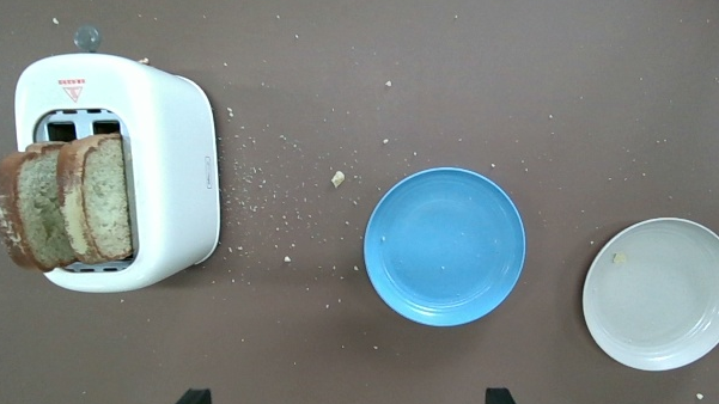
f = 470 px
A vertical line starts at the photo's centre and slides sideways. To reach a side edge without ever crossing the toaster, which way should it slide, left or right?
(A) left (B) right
(B) right
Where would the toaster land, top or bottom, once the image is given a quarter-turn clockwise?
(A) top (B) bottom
(A) top
